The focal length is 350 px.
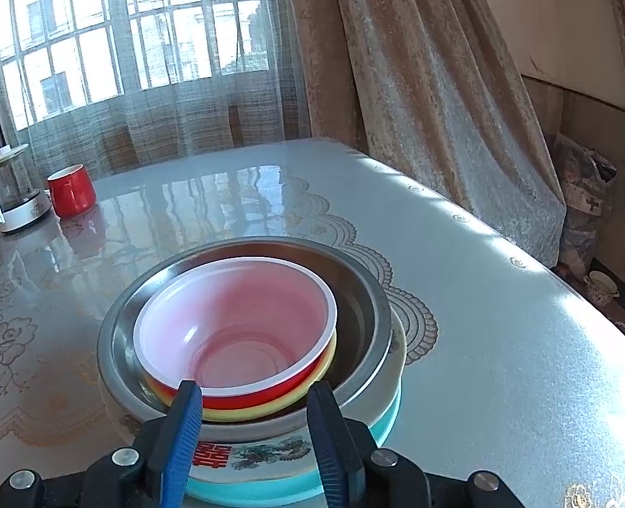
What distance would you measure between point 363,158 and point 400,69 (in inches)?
14.69

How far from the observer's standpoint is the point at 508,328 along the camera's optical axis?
0.292 metres

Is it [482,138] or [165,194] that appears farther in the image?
[482,138]

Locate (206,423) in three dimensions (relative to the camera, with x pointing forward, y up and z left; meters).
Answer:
(0.150, -0.081, 0.049)

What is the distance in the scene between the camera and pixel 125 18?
90.8 cm

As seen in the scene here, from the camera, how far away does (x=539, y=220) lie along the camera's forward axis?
1.187 metres

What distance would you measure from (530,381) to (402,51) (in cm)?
92.9

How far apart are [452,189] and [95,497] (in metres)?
1.098

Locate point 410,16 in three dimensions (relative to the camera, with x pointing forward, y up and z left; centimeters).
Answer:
(81.4, 67.4, -30.4)

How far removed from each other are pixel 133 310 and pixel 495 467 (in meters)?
0.268

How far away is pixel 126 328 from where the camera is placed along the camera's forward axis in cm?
19.7

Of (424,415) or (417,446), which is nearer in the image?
(417,446)

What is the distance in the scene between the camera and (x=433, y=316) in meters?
0.311

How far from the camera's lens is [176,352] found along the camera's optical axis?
210 mm

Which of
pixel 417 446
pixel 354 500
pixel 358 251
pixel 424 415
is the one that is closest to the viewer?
pixel 354 500

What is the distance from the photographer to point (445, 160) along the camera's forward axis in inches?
38.45

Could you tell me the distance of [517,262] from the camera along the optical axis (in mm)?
391

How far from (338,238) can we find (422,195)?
212 millimetres

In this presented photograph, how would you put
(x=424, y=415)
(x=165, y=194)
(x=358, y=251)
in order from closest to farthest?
(x=424, y=415)
(x=358, y=251)
(x=165, y=194)

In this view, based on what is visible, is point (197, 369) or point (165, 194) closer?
point (197, 369)

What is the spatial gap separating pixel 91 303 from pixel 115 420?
22.5 centimetres

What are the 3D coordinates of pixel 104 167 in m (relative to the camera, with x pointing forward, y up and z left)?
(1.004, 0.309, 0.674)

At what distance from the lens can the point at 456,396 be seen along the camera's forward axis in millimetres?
233
